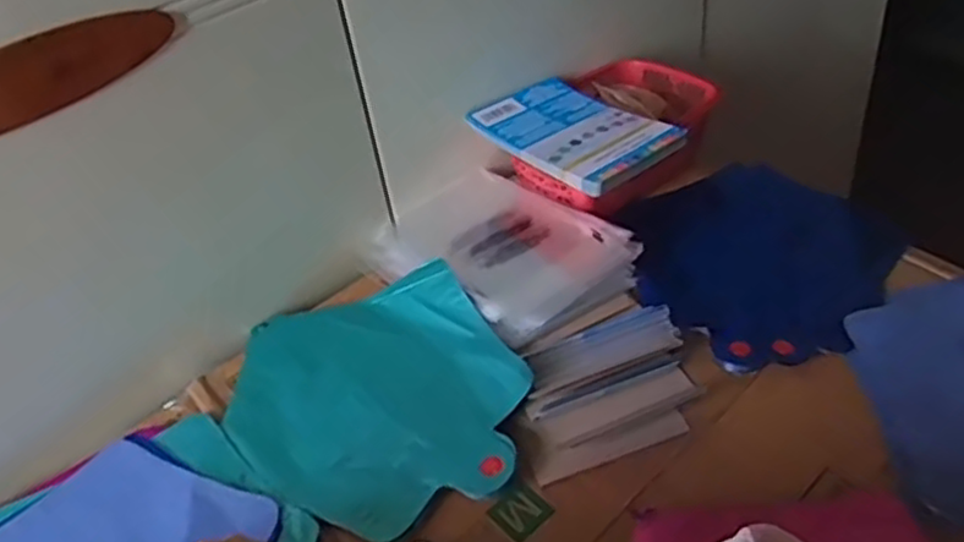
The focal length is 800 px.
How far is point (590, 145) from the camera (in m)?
0.720
